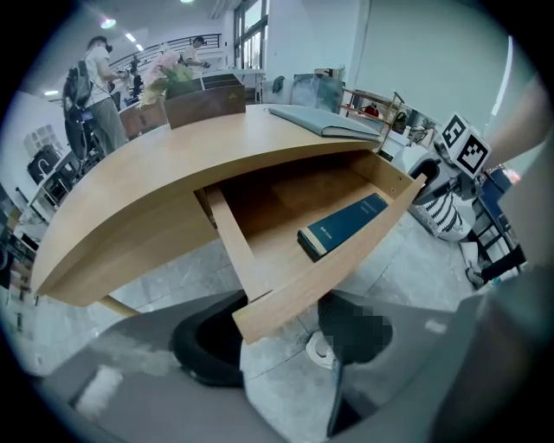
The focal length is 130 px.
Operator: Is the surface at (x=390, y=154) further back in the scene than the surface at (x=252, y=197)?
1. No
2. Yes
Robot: 2
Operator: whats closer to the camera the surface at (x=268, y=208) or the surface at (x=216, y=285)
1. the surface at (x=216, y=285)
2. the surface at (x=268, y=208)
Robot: 2
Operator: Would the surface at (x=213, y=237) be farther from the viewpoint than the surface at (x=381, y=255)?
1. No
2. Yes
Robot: 1
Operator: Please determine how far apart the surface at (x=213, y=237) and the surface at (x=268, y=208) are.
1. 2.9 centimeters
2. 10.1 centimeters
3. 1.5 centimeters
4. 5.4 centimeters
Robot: 2
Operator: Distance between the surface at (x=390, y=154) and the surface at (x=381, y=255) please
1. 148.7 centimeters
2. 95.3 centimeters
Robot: 1
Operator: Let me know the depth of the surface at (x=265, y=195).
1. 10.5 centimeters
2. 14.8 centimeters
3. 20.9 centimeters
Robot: 3
